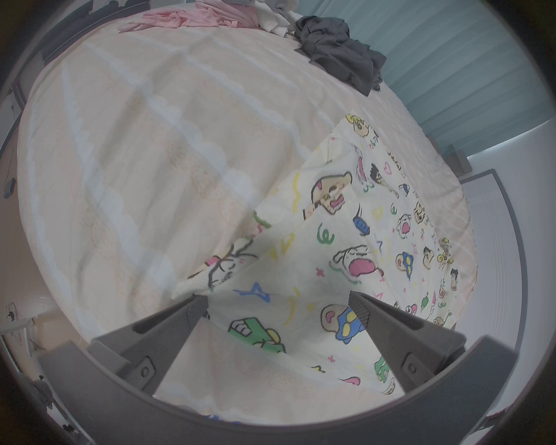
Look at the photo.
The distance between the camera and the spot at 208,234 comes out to 3.5 inches.
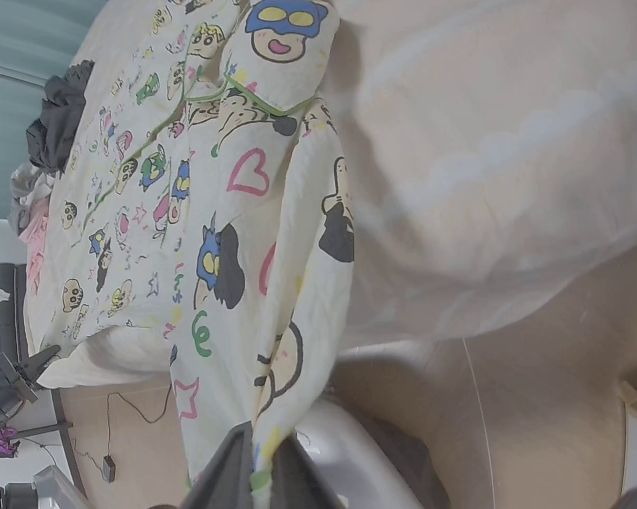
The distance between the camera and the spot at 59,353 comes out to 10.2 inches.
